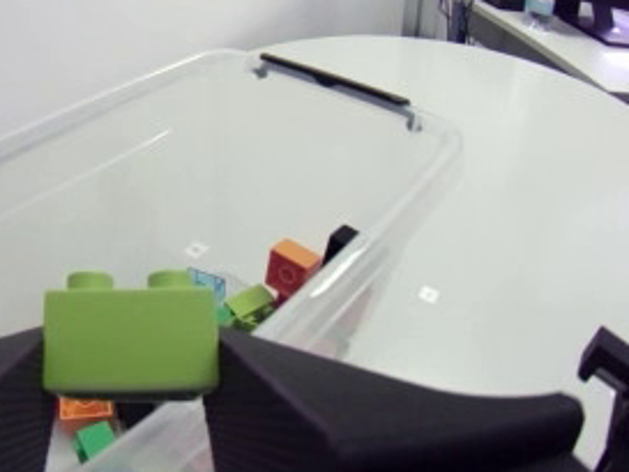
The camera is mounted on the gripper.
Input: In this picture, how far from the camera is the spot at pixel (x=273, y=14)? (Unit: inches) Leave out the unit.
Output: 35.8
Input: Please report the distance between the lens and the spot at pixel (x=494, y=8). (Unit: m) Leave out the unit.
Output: 1.289
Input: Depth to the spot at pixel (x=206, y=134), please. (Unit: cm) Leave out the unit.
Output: 35.6
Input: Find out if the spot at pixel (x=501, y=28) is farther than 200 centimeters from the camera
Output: No
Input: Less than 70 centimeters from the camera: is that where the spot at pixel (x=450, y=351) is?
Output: Yes
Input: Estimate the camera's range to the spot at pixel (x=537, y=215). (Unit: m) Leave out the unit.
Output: 0.551
